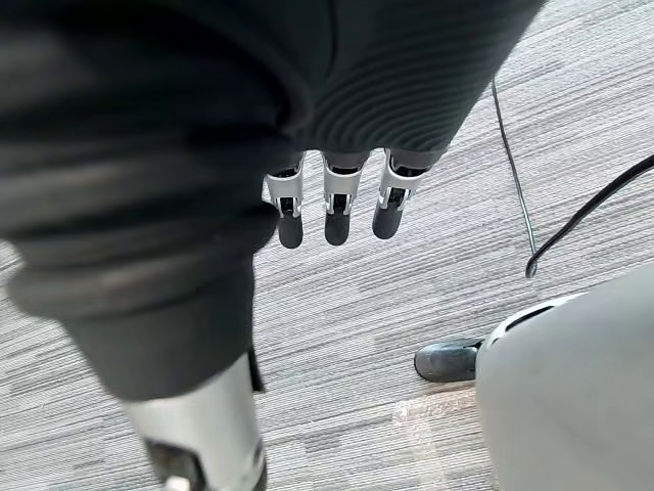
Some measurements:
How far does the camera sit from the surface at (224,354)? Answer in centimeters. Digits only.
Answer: 6.4
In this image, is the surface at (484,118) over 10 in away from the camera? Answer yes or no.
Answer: Yes
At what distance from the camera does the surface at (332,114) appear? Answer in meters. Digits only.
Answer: 0.063
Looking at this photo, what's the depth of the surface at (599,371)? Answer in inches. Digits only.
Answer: 4.9
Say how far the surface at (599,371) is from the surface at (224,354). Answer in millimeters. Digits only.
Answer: 152
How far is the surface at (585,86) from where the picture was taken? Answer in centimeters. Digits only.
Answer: 53.2
